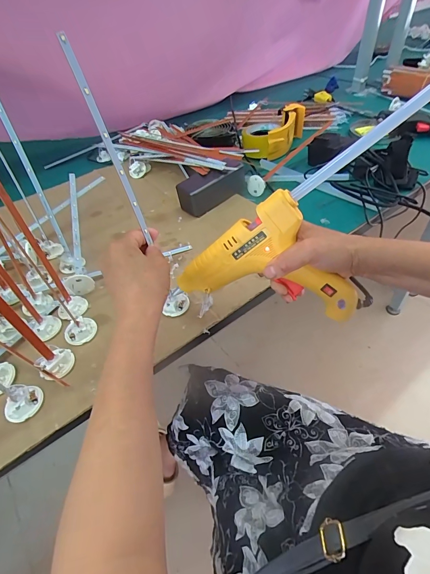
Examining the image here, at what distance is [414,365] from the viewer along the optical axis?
1.17 meters

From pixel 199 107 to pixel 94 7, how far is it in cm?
60.1

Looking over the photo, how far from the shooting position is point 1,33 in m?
0.53

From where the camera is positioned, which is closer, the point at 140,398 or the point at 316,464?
the point at 140,398

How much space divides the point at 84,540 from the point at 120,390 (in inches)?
3.30

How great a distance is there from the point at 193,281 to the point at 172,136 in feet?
1.65

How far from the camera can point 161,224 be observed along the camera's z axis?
1.860 ft

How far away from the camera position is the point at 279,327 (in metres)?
1.22

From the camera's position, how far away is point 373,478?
0.973ft

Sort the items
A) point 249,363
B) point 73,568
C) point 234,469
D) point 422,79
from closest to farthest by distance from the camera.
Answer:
point 73,568, point 234,469, point 422,79, point 249,363

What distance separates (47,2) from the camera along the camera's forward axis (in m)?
0.43

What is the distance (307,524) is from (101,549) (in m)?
0.23

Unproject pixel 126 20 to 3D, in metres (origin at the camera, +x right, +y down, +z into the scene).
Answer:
(-0.147, -0.444, 0.526)

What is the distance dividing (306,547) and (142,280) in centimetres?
26.5

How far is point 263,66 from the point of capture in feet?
3.48

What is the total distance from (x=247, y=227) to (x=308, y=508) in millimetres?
295

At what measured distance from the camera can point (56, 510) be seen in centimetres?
87.2

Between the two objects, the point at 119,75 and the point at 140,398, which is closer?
the point at 140,398

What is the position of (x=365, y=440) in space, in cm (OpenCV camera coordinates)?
(18.8, 19.2, 39.3)

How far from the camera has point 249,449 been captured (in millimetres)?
461

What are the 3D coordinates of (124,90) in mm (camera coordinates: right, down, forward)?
(-240, -523, 840)

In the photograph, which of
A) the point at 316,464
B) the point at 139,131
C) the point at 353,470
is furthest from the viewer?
the point at 139,131

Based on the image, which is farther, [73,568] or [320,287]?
[320,287]
